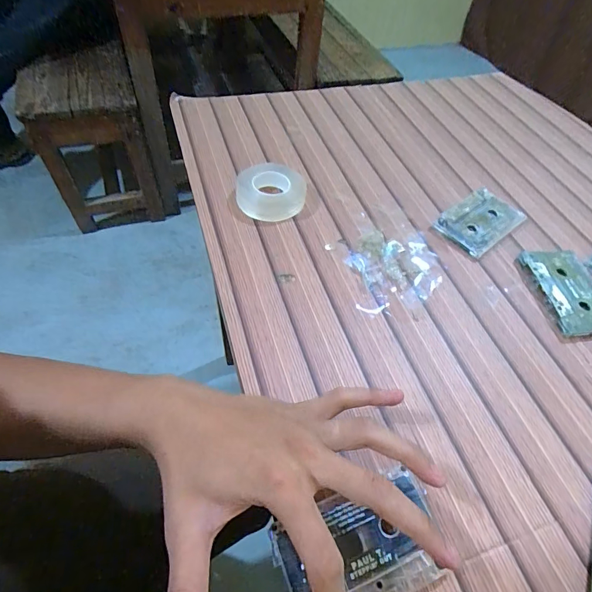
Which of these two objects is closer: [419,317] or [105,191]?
[419,317]

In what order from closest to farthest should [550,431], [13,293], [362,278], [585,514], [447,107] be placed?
[585,514] → [550,431] → [362,278] → [447,107] → [13,293]

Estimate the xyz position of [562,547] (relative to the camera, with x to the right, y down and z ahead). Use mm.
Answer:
(178, 167, 262)

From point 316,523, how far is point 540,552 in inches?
6.58

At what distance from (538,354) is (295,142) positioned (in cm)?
39.4

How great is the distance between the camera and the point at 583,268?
0.411 m

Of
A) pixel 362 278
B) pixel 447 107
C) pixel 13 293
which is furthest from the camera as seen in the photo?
pixel 13 293

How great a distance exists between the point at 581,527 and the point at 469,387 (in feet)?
0.371

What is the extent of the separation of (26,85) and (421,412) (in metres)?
1.484

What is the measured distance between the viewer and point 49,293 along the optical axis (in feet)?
4.376

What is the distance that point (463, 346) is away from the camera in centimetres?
35.3

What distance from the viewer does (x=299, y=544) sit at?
0.206 meters

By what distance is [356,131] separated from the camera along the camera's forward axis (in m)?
0.547

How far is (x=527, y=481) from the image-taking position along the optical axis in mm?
286

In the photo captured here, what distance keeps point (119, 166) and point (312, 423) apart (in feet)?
4.465

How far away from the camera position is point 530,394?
12.94 inches

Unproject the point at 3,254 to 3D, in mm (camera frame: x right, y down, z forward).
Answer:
(-1059, -149, 1420)

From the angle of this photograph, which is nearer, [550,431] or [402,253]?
[550,431]

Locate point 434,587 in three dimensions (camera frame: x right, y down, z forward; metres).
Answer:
(0.085, 0.179, 0.242)

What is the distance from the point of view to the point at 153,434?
24.0 cm

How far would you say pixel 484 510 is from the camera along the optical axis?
273mm

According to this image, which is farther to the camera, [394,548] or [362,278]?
[362,278]

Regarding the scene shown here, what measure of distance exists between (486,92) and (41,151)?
4.226 feet
